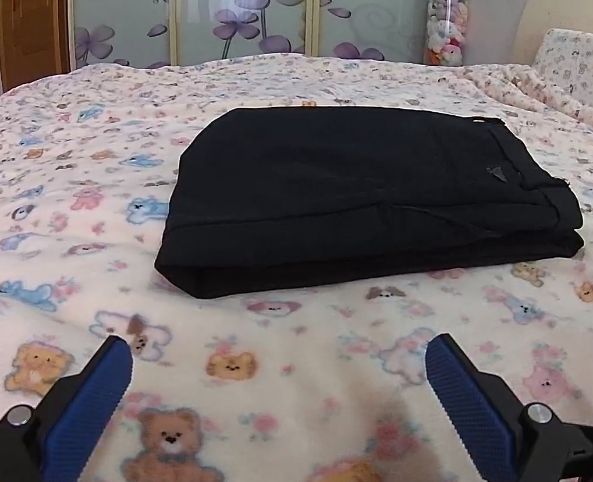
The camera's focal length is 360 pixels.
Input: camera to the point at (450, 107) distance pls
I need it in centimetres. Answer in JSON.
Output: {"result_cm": 67.5}
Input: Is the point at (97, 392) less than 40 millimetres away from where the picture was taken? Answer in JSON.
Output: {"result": false}
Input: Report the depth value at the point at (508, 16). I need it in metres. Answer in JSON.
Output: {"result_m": 1.315}
